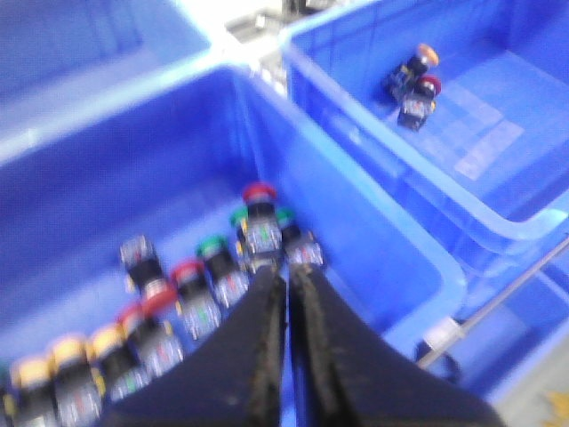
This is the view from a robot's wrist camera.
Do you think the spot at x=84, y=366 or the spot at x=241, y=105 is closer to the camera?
spot at x=84, y=366
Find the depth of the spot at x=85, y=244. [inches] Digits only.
19.6
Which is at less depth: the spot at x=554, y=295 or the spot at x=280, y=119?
spot at x=280, y=119
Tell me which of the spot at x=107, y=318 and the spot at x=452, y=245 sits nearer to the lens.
spot at x=452, y=245
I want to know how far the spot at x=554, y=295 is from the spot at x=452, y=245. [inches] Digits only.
26.4
